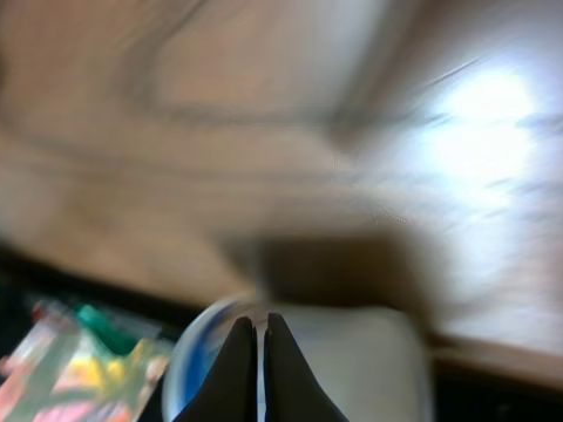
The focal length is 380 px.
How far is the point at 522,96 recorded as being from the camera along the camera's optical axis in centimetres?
7.5

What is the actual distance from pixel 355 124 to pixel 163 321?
22.5cm

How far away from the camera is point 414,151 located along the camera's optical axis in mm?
93

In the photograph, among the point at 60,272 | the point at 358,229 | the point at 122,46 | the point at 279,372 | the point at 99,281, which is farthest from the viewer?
the point at 60,272

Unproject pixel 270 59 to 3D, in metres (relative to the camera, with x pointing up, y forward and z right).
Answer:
(0.036, 0.089, -0.003)

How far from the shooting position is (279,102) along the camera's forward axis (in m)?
0.097

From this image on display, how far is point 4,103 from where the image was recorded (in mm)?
151

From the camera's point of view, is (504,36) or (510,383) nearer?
(504,36)

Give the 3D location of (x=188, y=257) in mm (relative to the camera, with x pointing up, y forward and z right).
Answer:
(-24, 196, -49)

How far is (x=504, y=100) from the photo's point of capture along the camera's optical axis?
0.077m

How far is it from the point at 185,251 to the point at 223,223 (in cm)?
4.6

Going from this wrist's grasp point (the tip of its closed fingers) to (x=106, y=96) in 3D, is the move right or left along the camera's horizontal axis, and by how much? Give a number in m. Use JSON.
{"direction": "left", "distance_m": 0.051}

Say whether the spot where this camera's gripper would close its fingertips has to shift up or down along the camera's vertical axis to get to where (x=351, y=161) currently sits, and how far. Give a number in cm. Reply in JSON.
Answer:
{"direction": "up", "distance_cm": 4.8}

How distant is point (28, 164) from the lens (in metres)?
0.187

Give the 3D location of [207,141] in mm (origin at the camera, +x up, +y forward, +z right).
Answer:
(22, 120, -24)

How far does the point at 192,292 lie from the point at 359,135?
0.568 feet

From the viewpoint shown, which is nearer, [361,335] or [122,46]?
[122,46]

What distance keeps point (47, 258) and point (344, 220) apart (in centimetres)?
31.0

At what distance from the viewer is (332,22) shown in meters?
0.077

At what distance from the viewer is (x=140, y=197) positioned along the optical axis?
6.56 inches

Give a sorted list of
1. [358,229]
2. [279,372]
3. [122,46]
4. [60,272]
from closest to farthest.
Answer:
[279,372]
[122,46]
[358,229]
[60,272]

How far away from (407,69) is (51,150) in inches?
6.20

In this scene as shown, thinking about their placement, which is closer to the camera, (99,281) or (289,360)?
(289,360)

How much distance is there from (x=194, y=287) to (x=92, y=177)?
91 millimetres

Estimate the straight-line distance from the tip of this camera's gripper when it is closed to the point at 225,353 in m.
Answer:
0.024

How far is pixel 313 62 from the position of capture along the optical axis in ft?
0.279

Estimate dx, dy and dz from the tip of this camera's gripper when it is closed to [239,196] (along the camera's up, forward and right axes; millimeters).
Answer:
(40, 41, -7)
